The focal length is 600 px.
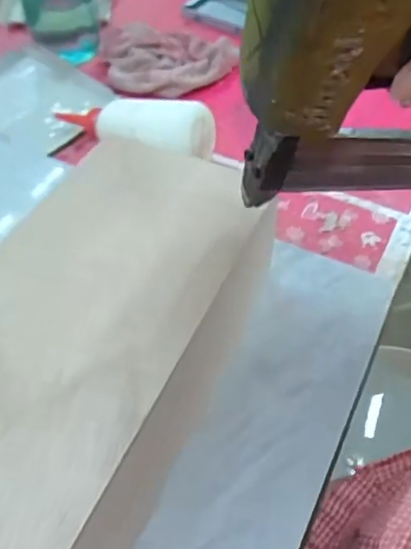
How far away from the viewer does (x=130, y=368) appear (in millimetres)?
297

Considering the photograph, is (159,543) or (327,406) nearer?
(159,543)

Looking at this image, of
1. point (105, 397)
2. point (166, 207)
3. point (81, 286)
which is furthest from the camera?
point (166, 207)

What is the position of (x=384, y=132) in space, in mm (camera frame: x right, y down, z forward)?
(99, -78, 321)

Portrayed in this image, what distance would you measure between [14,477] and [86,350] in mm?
64

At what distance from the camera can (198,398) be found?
0.387 meters

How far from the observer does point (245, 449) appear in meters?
0.368

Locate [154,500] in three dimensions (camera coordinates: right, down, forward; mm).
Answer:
(-27, 124, 350)

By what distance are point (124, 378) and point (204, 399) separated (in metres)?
0.106

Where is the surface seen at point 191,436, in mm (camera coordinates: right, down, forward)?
(-7, 97, 374)

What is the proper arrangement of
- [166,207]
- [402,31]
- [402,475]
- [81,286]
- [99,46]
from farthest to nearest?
[99,46], [402,475], [166,207], [81,286], [402,31]

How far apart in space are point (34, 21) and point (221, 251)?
494 mm

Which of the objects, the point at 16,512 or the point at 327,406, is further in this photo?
the point at 327,406

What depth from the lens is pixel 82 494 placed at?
10.26 inches

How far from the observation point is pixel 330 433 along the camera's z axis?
371 millimetres

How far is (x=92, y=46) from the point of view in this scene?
27.74 inches

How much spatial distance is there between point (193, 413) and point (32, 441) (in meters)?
0.130

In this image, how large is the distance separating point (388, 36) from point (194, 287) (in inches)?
6.50

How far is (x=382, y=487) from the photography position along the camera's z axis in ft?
1.361

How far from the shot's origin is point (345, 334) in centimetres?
41.0

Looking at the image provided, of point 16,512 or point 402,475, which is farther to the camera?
point 402,475

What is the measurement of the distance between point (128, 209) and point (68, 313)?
8.0 centimetres

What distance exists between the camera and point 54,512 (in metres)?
0.256
